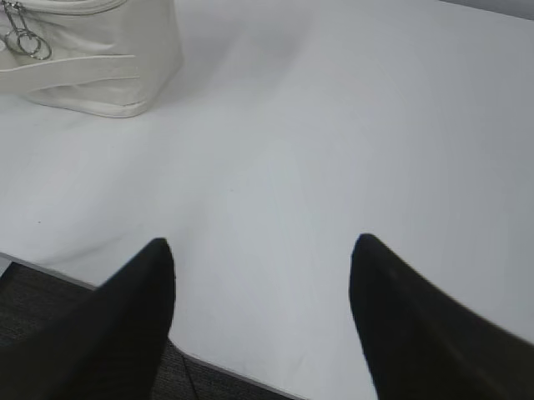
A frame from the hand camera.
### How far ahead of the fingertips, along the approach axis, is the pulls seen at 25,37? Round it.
32 centimeters forward.

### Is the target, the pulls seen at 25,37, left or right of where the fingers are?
My answer: left.

